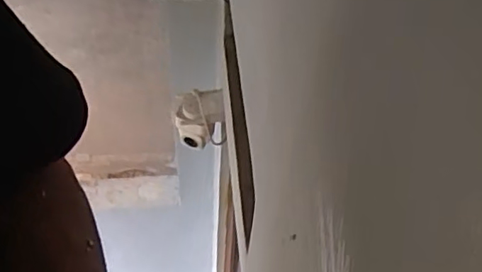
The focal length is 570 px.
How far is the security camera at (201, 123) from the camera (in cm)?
116.9
